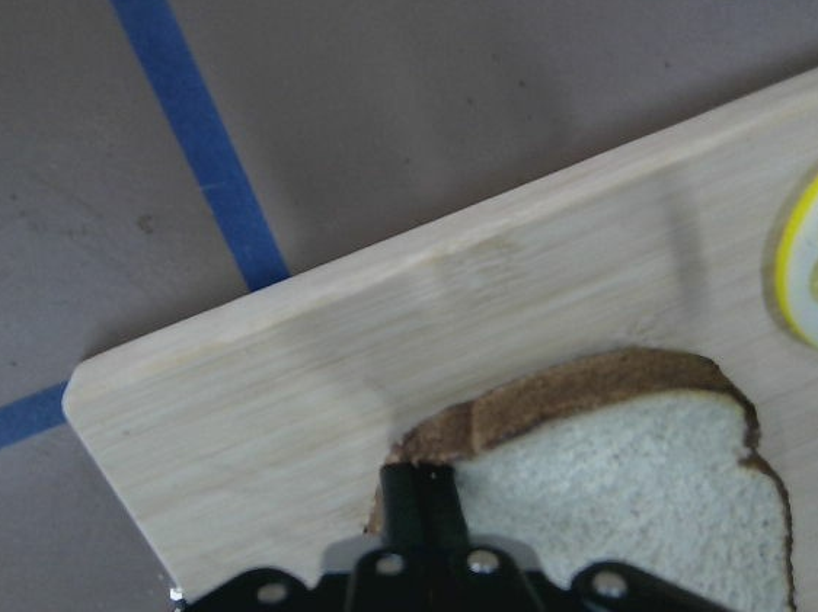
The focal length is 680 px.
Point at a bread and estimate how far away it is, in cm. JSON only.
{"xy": [613, 455], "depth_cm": 15.0}
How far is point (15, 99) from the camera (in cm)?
13.1
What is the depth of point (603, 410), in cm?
14.7
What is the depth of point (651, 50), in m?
0.148
